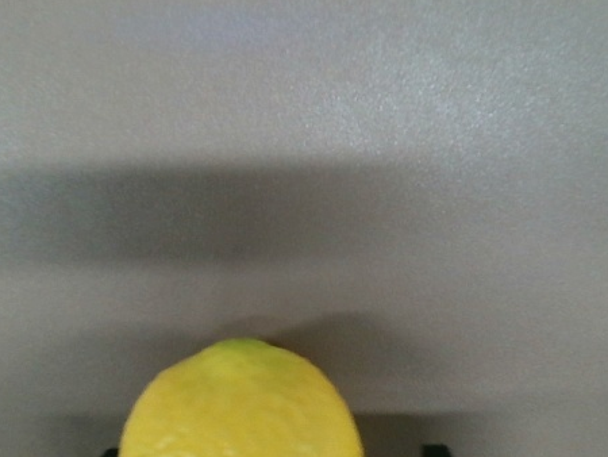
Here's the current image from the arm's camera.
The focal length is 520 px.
<question>Can you estimate how far the spot at (14, 354) is from the spot at (45, 314)? (in inches) Return JSON.</question>
<answer>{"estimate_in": 0.7}</answer>
<question>What's the camera's distance to the spot at (45, 314)? (in inches) Return JSON.</question>
<answer>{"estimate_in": 6.0}</answer>
<question>How far off is the spot at (346, 229) from whoever took this picture? (in inches) Return JSON.</question>
<answer>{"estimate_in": 5.8}</answer>
